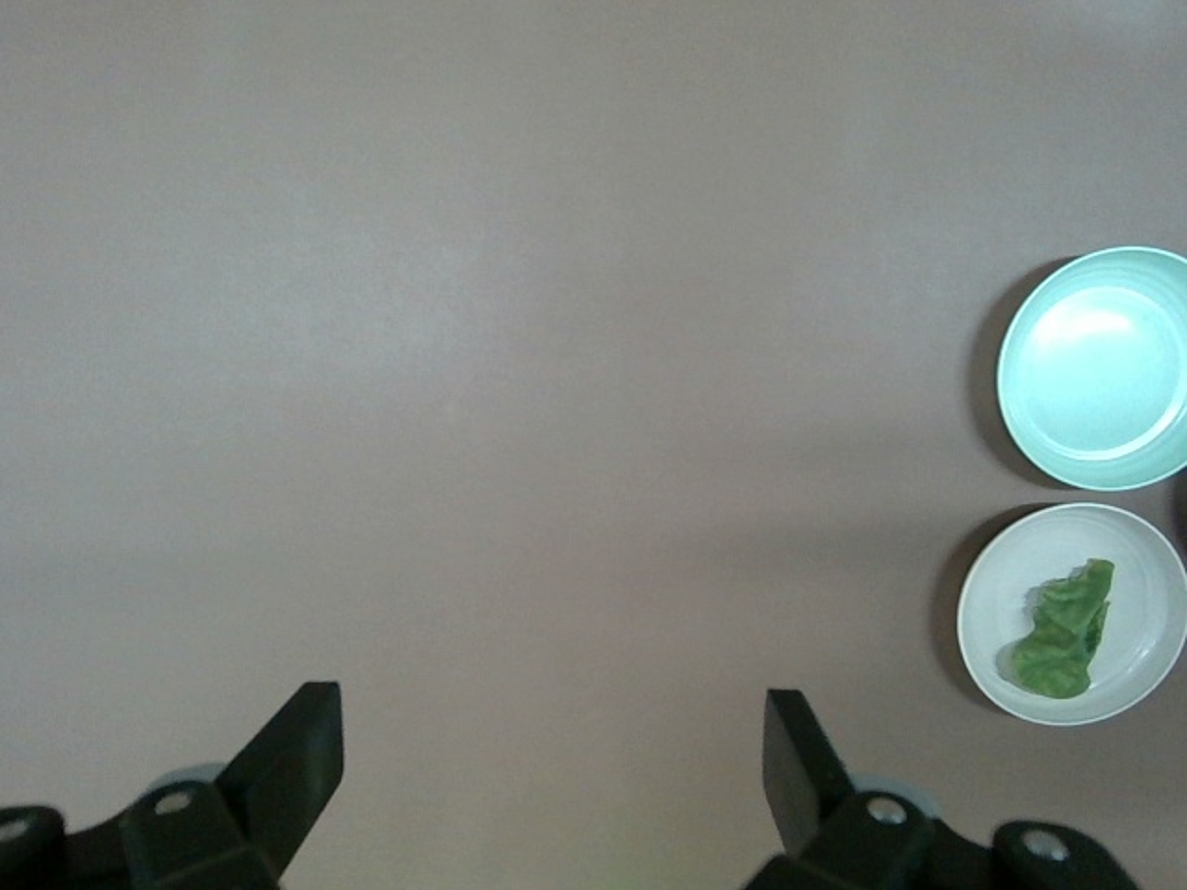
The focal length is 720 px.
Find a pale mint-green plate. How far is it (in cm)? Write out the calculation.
Pixel: (1095, 347)
Edge pixels: (1092, 254), (1092, 488)
Size in the image = 488 - 254 = 234 px
True size ≈ 19.1 cm
Depth = focal length × true size / size in the image = 720 × 19.1 / 234 = 58.8 cm
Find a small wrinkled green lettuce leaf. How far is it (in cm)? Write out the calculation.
Pixel: (1052, 657)
Edge pixels: (1043, 693), (1076, 572)
Size in the image = √((1076 - 1043)² + (693 - 572)²) = 125 px
True size ≈ 11.0 cm
Depth = focal length × true size / size in the image = 720 × 11.0 / 125 = 63.4 cm
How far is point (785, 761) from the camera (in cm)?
13.3
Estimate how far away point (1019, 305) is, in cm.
59.8
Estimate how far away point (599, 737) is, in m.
0.651
